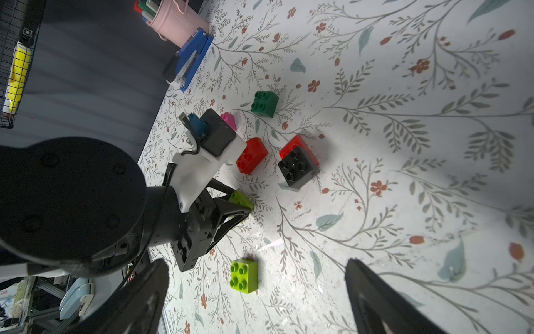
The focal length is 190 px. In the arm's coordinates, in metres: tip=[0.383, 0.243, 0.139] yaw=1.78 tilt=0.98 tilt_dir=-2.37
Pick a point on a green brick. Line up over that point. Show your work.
Green brick: at (243, 269)
Spot straight below the gripper: (339, 250)
Gap right in the image ≈ -0.116 m
Gap up in the image ≈ -0.027 m
Image right, in the arm's axes = (cos(yaw), sin(yaw)) = (cos(1.78), sin(1.78)) = (-0.208, 0.978)
Image up, in the arm's axes = (-sin(yaw), cos(yaw)) = (-0.978, -0.208)
Move = gap right * image right + gap up * image up = -0.116 * (-0.208, 0.978) + (-0.027) * (-0.978, -0.208) = (0.051, -0.108) m
Target = tip + move = (0.383, 0.243) + (0.051, -0.108) = (0.434, 0.135) m
Length of the move = sqrt(0.051^2 + (-0.108)^2) = 0.119 m
Lined up before the move (within 0.02 m)? 0.119 >= 0.02, so no
